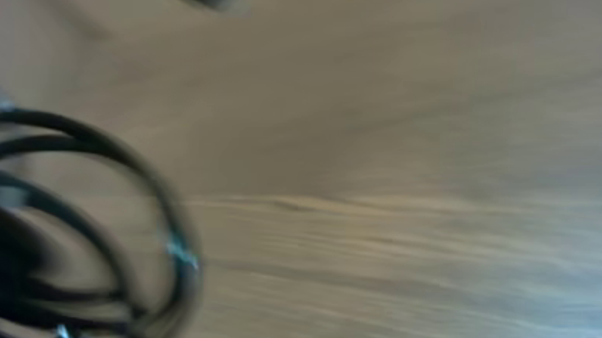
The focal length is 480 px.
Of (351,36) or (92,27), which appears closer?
(351,36)

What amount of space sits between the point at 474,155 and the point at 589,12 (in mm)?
157

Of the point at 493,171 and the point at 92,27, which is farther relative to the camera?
the point at 92,27

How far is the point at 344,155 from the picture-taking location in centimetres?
46.5

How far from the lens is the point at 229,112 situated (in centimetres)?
62.1

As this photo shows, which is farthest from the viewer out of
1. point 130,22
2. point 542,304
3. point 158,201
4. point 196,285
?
point 130,22

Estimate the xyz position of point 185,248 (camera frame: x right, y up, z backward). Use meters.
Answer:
(-0.125, -0.087, -0.532)

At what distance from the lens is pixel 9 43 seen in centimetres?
95.2

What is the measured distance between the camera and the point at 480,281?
32.6 centimetres

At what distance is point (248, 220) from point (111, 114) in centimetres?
44.3

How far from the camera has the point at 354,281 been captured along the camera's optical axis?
1.266ft

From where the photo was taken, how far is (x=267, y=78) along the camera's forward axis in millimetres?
610

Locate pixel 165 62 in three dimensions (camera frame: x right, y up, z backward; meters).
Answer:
(-0.218, 0.173, -0.807)

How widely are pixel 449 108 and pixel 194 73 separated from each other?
1.424 feet

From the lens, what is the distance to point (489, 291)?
319mm

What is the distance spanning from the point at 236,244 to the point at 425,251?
0.205 metres

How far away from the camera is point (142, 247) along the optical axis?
0.582 m

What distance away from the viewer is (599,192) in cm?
30.9

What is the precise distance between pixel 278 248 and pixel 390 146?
142 mm

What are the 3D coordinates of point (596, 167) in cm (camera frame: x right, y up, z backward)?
(20.7, 0.1, -31.8)

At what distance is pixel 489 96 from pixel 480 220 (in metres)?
0.117

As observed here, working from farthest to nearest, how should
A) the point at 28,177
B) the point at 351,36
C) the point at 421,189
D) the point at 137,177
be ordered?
the point at 28,177 → the point at 137,177 → the point at 351,36 → the point at 421,189

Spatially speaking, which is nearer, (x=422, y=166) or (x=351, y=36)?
(x=422, y=166)
